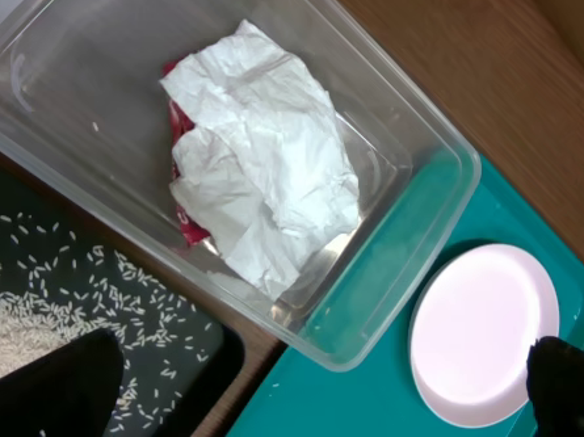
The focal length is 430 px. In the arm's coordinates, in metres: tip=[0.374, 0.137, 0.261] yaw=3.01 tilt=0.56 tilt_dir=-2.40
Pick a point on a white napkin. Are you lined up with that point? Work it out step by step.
White napkin: pixel (265, 185)
Going straight down, the gripper lands at: (210, 238)
Error right in the image ≈ 0.037 m
Error up in the image ≈ 0.037 m
Image right, in the arm's axes = (cos(yaw), sin(yaw)) = (cos(3.01), sin(3.01)) = (-0.991, 0.131)
Image up, in the arm's axes = (-sin(yaw), cos(yaw)) = (-0.131, -0.991)
Move = error right * image right + error up * image up = 0.037 * (-0.991, 0.131) + 0.037 * (-0.131, -0.991) = (-0.042, -0.032) m
New position = tip + move = (0.374, 0.137) + (-0.042, -0.032) = (0.332, 0.105) m
Length of the move = sqrt((-0.042)^2 + (-0.032)^2) = 0.053 m
Lined up (within 0.02 m)? 0.053 >= 0.02, so no
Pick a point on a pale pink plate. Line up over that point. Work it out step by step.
Pale pink plate: pixel (487, 310)
Going straight down, the gripper lands at: (210, 238)
Error right in the image ≈ 0.286 m
Error up in the image ≈ -0.090 m
Image right, in the arm's axes = (cos(yaw), sin(yaw)) = (cos(3.01), sin(3.01)) = (-0.991, 0.131)
Image up, in the arm's axes = (-sin(yaw), cos(yaw)) = (-0.131, -0.991)
Move = error right * image right + error up * image up = 0.286 * (-0.991, 0.131) + (-0.090) * (-0.131, -0.991) = (-0.272, 0.127) m
New position = tip + move = (0.374, 0.137) + (-0.272, 0.127) = (0.102, 0.264) m
Length of the move = sqrt((-0.272)^2 + 0.127^2) = 0.300 m
Lined up already (within 0.02 m)? 0.300 >= 0.02, so no
